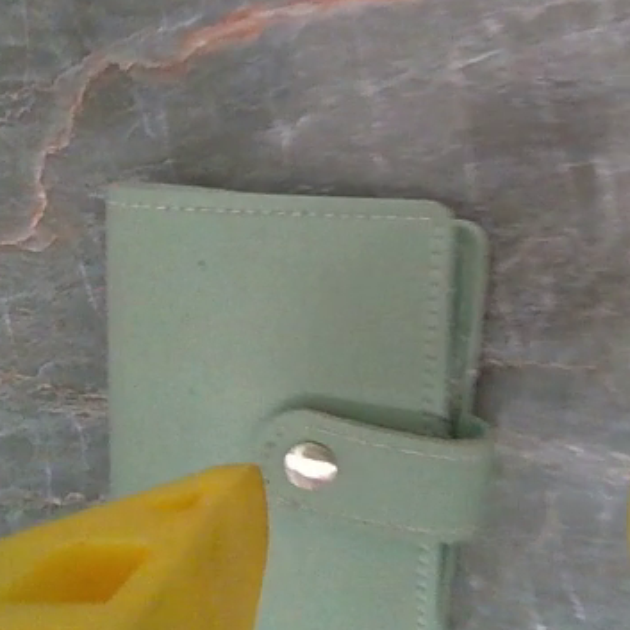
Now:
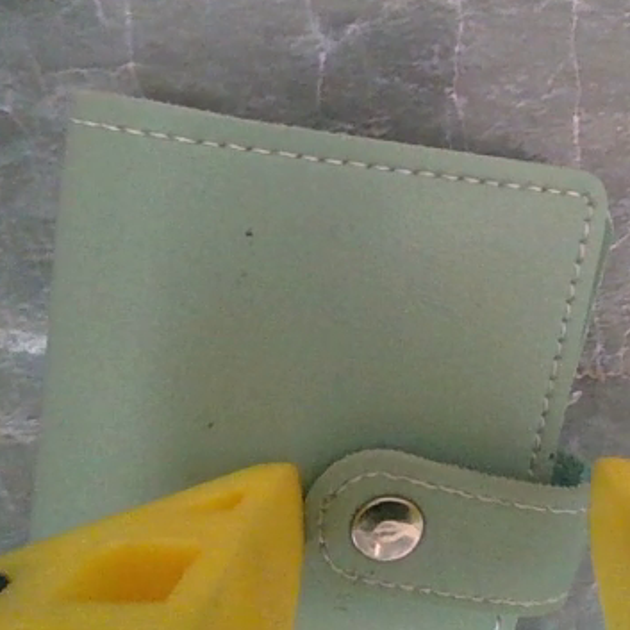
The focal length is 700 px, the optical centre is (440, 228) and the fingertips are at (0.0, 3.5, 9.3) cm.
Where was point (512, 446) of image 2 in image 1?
[405, 408]
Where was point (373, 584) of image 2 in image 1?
[307, 509]
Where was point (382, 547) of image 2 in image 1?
[309, 480]
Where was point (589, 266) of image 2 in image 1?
[446, 271]
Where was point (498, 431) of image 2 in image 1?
[393, 396]
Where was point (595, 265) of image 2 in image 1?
[451, 270]
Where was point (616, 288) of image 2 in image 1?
[521, 293]
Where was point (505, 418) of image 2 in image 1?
[397, 387]
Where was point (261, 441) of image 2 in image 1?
[227, 410]
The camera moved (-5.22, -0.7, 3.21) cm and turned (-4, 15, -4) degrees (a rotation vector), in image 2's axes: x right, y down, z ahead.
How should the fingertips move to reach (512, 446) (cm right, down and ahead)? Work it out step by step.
Match in image 1: (405, 408)
Lens distortion: small
Without the rotation = (405, 408) rotated by (4, -15, 4) degrees = (205, 355)
Shift in x = 205 − 512 = -307 px
Pixels from centre = 205 − 440 = -235 px
Depth = (focal length × move right − pixels from centre × move ahead) / shift = (700 × (-5.22) − (-235) × 3.21) / (-307) = (-3654 − (-754.35)) / (-307) = -2899.65 / (-307) = 9.4 cm
Right of the camera = (x − centre x) × depth / focal length = (512 − 440) × 9.4 / 700 = 1.0 cm
Down from the camera = (y − centre y) × depth / focal length = (446 − 228) × 9.4 / 700 = 2.9 cm
From the fingertips = (right, down, depth) − fingertips = (1.0, 2.9, 9.4) − (0.0, 3.5, 9.3) = (1.0, -0.6, 0.1) cm
Would closing now pinch that exact spot? yes
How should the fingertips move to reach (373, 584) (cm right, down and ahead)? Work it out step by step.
Match in image 1: (307, 509)
Lens distortion: small
Without the rotation = (307, 509) rotated by (4, -15, 4) degrees = (89, 459)
Shift in x = 89 − 373 = -284 px
Pixels from centre = 89 − 440 = -351 px
Depth = (focal length × move right − pixels from centre × move ahead) / shift = (700 × (-5.22) − (-351) × 3.21) / (-284) = (-3654 − (-1126.71)) / (-284) = -2527.29 / (-284) = 8.9 cm
Right of the camera = (x − centre x) × depth / focal length = (373 − 440) × 8.9 / 700 = -0.9 cm
Down from the camera = (y − centre y) × depth / focal length = (584 − 228) × 8.9 / 700 = 4.5 cm
From the fingertips = (right, down, depth) − fingertips = (-0.9, 4.5, 8.9) − (0.0, 3.5, 9.3) = (-0.9, 1.0, -0.4) cm
Would closing now pinch that exact spot? yes
